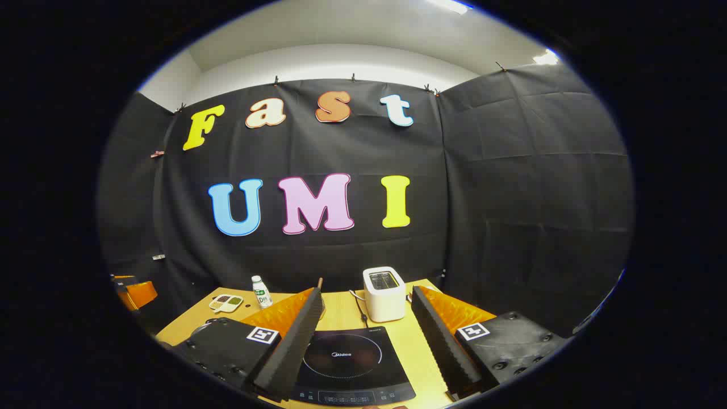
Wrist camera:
The depth of the spot at pixel (379, 165) exceeds that of the white toaster at (385, 293) by 49 cm.
The depth of the spot at pixel (374, 150) exceeds that of the divided dish at (226, 302) by 45 cm.
The depth of the spot at pixel (275, 264) exceeds that of the white bottle at (261, 291) by 29 cm.
Of the pair the spot at pixel (452, 188) and the spot at pixel (309, 149), the one farther out is the spot at pixel (452, 188).
